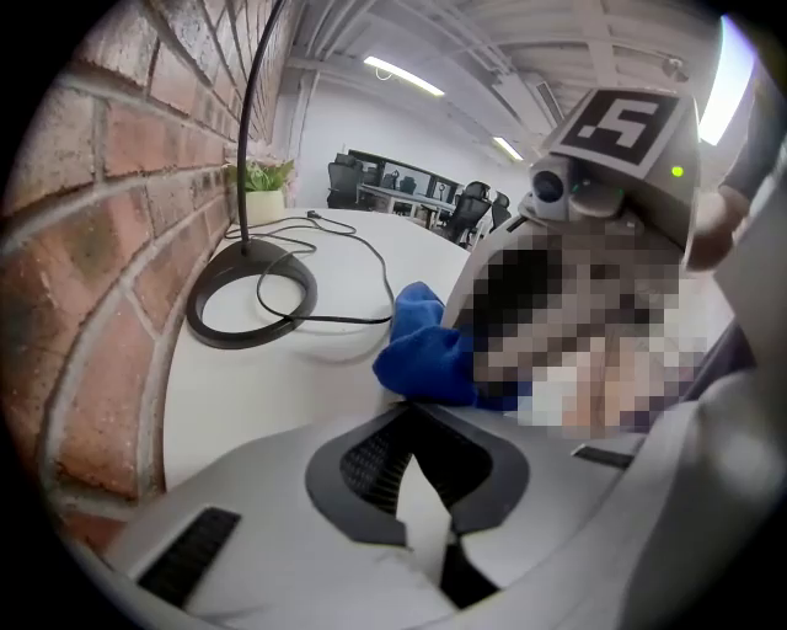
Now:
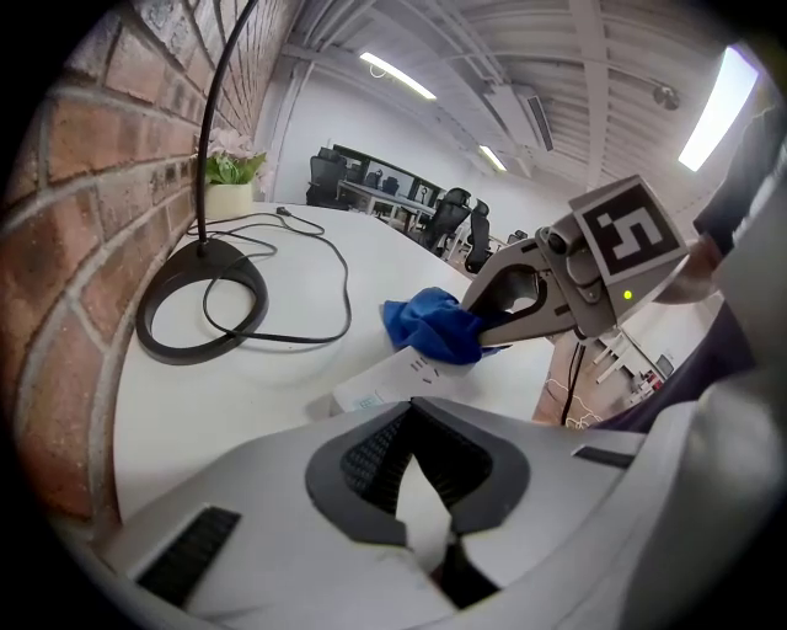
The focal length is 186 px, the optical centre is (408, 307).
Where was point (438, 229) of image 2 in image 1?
[459, 224]
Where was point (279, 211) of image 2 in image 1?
[310, 214]
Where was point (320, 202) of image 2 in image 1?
[341, 207]
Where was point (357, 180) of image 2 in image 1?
[374, 182]
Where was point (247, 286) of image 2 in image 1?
[295, 279]
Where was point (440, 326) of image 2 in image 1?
moved
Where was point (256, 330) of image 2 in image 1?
[311, 314]
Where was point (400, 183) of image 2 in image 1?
[417, 182]
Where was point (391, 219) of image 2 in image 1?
[412, 218]
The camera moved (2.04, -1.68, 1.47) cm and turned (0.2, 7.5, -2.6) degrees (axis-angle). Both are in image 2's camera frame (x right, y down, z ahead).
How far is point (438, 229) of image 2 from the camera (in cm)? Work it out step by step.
Match in image 1: (459, 224)
Lens distortion: small
Corrected for the turn = (459, 224) rotated by (-0.2, -7.5, 2.6) degrees = (437, 229)
Shift in x = 437 - 438 = -1 px, too small to triangulate
Depth ≈ 185.5 cm
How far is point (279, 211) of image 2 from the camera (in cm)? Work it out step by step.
Match in image 1: (310, 214)
Lens distortion: too large to triangulate
Depth ≈ 40.3 cm
